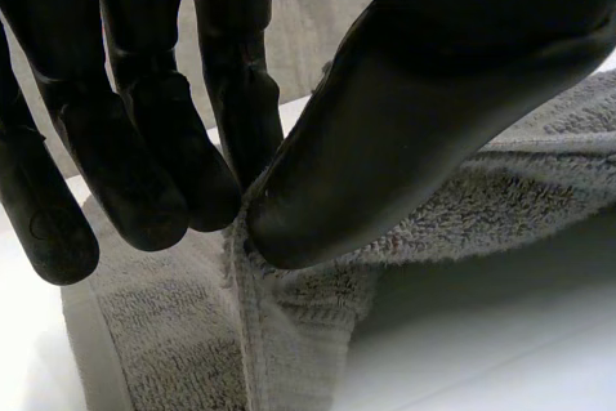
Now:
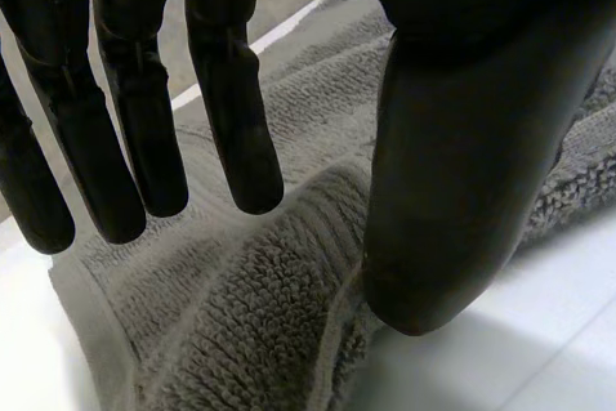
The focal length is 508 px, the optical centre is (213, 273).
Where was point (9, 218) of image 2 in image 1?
hidden
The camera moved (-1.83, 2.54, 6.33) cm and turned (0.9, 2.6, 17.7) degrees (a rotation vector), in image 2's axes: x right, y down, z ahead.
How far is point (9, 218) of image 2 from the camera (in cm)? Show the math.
In image 1: hidden, so can't triangulate
Depth: about 55.4 cm
